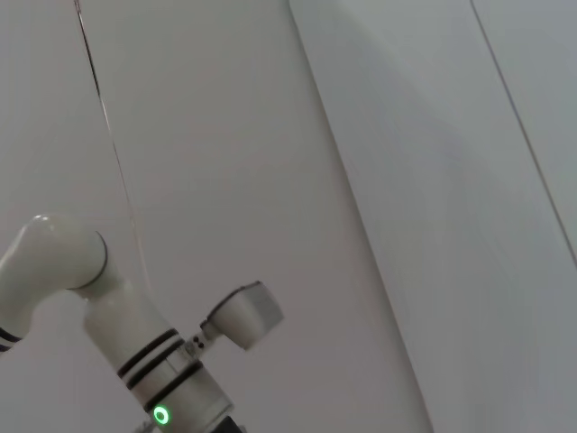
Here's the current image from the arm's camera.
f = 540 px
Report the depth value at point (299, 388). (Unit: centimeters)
I'd say 75.6 cm.
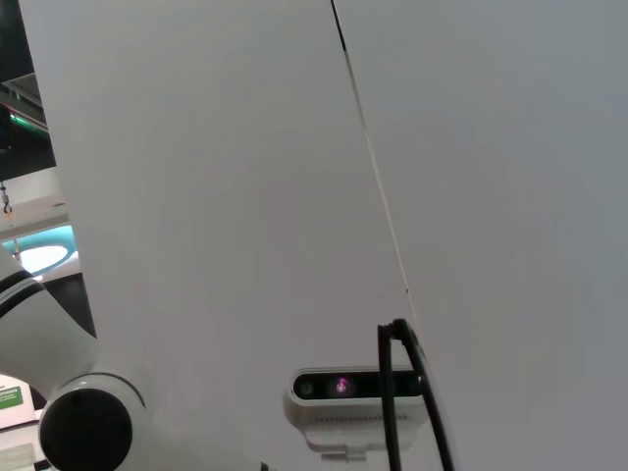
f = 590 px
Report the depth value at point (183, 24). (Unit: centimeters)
I'd say 71.3 cm.
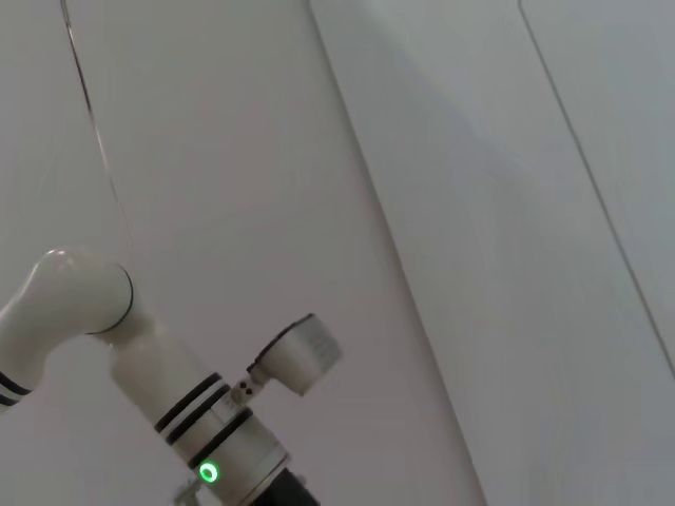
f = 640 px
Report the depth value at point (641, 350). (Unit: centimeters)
I'd say 53.7 cm.
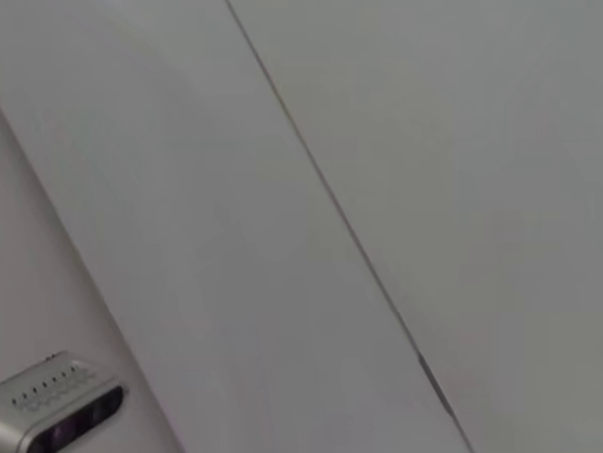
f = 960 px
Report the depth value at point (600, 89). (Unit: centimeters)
I'd say 52.7 cm.
